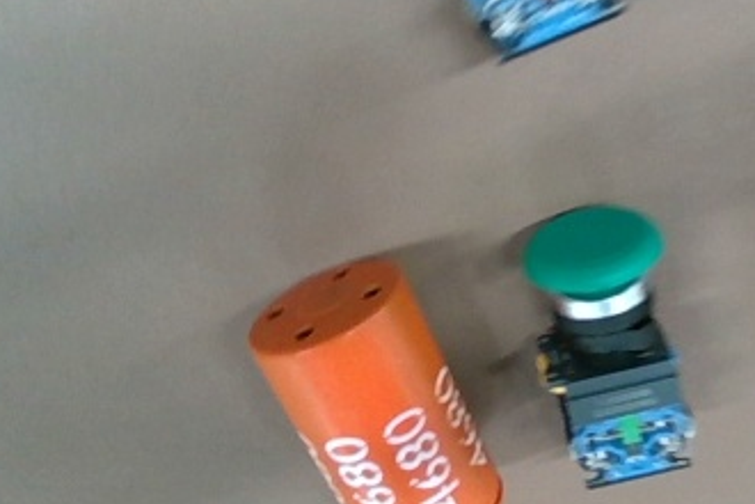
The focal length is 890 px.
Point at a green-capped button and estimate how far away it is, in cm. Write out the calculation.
Position in the image: (589, 253)
Opposite edges: (525, 253), (662, 253)
Apparent size = 662 - 525 = 137 px
Actual size ~ 3.7 cm
Distance from the camera = focal length * actual size / apparent size = 890 * 3.7 / 137 = 24.0 cm
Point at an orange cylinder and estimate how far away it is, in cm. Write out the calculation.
Position in the image: (346, 351)
Opposite edges: (309, 453), (455, 380)
Apparent size = sqrt((455 - 309)**2 + (453 - 380)**2) = 163 px
Actual size ~ 4.4 cm
Distance from the camera = focal length * actual size / apparent size = 890 * 4.4 / 163 = 24.0 cm
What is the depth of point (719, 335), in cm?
28.1
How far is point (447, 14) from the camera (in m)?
0.232
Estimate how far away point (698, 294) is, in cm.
27.4
